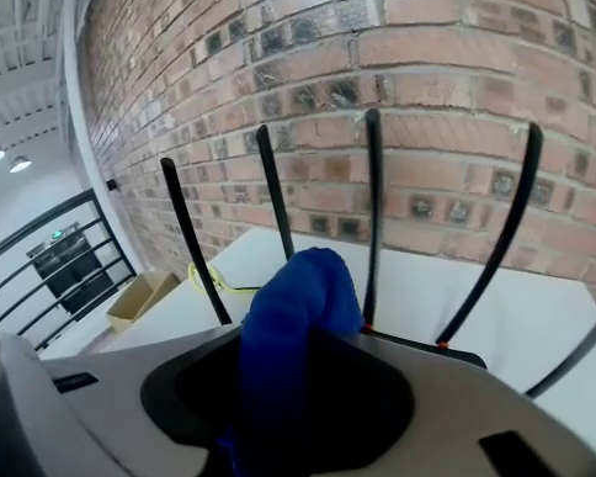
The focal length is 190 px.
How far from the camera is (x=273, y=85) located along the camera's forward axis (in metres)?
0.287

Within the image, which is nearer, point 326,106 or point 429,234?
point 326,106

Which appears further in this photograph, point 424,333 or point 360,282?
point 360,282

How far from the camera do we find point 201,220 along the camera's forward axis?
0.633 meters

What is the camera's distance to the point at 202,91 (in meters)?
0.352

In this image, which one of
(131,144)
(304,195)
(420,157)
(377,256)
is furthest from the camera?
(131,144)

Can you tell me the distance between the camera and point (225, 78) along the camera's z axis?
0.311 metres

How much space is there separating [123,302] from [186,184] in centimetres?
109.6

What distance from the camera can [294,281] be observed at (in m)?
0.104

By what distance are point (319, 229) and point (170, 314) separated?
1.116ft

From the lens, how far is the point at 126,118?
1.860 ft

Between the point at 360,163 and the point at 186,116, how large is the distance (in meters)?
0.487

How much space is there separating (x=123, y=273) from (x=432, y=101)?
2.082 m

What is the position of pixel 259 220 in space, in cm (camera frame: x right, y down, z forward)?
(-10.4, -5.0, 48.9)

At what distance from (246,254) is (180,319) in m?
0.189

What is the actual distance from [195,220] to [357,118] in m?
0.645

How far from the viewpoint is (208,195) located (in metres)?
0.540

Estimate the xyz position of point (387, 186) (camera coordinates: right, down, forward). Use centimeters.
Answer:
(15.7, -8.9, 30.5)

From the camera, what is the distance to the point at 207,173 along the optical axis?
491 millimetres

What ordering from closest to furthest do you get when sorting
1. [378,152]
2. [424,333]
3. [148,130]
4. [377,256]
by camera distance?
[378,152], [377,256], [424,333], [148,130]

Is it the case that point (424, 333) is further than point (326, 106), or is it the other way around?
point (326, 106)

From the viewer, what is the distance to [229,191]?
1.600ft

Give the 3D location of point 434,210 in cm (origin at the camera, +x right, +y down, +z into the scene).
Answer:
(23.7, -4.7, 28.5)
